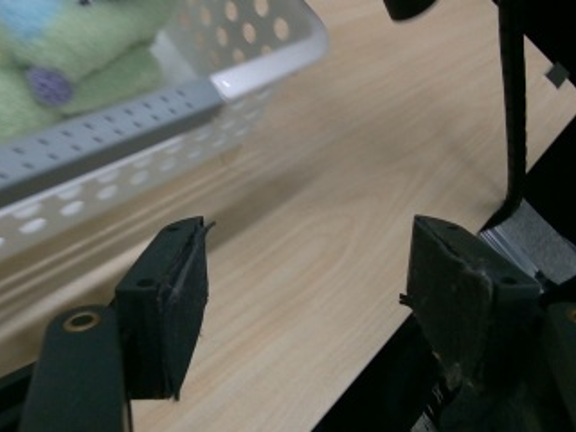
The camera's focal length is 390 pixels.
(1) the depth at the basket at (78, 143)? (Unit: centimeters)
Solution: Its depth is about 10.2 cm.
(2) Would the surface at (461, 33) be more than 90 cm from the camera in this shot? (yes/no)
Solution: no
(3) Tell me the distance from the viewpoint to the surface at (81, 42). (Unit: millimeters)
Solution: Its depth is about 160 mm.
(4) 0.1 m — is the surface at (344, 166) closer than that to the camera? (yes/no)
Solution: no
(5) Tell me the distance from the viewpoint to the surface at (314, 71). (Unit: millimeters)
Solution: 281 mm, roughly.
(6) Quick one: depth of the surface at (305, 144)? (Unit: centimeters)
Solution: Depth: 24.6 cm.
